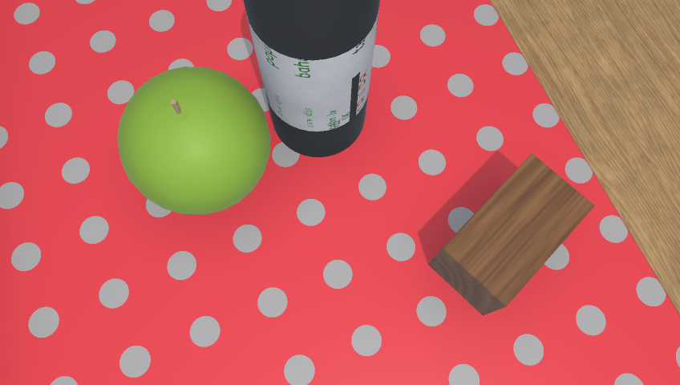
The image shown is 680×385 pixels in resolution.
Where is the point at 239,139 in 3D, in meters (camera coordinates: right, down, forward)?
(-0.051, -0.027, 0.286)

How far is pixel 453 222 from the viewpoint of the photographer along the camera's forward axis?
1.118 feet

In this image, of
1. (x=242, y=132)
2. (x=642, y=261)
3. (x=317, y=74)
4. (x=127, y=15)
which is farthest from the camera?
(x=127, y=15)

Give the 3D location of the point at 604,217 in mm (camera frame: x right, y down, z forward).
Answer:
(161, 15, 343)

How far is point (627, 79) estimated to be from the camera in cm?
137.6

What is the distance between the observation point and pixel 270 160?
1.153 feet

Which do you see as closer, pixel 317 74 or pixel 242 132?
pixel 317 74

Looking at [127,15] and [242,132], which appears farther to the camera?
[127,15]

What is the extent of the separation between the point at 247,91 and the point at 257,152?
3.5 centimetres

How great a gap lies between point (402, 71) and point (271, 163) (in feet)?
0.350

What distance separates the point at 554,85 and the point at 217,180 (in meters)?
1.257

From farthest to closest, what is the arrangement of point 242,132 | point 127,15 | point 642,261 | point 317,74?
point 127,15, point 642,261, point 242,132, point 317,74

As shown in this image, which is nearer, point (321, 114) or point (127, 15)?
point (321, 114)

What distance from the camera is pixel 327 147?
338 millimetres

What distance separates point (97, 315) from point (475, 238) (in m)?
0.216

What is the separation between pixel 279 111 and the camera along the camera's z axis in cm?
30.7

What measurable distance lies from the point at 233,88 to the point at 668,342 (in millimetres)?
282

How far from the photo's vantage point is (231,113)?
28.5 cm

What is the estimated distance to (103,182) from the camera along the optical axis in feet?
1.134

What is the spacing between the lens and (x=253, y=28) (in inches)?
9.59

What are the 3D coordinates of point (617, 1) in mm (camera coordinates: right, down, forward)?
(713, -492, 1445)

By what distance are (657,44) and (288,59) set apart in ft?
4.774

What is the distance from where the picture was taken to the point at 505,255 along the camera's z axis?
0.287 meters
